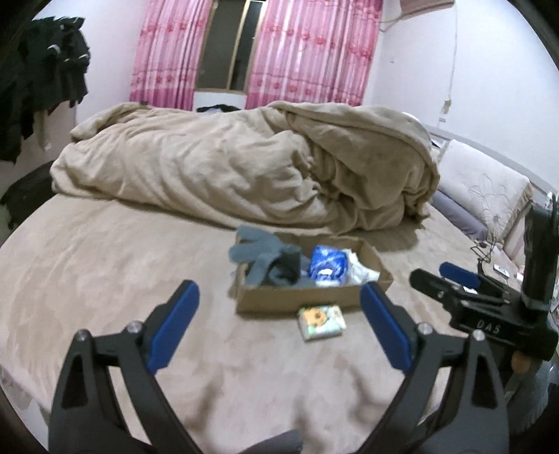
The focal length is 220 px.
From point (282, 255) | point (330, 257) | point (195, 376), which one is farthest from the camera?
point (330, 257)

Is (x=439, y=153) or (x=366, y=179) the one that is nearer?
(x=366, y=179)

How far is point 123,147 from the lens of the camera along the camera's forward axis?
1.365ft

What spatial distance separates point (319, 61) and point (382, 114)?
2534 mm

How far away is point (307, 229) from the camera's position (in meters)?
0.510

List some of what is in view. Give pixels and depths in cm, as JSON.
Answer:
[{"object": "shallow cardboard box", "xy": [297, 300], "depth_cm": 28.2}, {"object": "bunched beige duvet", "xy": [262, 168], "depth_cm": 42.8}, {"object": "blue packet", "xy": [328, 265], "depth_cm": 33.2}]

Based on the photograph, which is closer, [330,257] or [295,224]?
[330,257]

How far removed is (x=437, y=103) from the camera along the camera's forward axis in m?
1.355

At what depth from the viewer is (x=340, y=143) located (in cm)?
42.4

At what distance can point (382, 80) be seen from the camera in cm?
214.5

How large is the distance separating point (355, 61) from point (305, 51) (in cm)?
70.2

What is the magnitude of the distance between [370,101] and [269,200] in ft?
9.653

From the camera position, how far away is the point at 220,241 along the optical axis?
0.419 m

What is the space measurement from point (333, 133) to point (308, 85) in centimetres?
240.9

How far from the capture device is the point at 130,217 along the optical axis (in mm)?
413

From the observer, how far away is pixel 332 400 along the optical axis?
19.7 cm

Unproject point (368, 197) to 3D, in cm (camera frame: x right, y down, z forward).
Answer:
(22.7, -7.1, 50.7)

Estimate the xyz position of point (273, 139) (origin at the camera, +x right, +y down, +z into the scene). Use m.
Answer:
(-0.011, -0.197, 0.464)
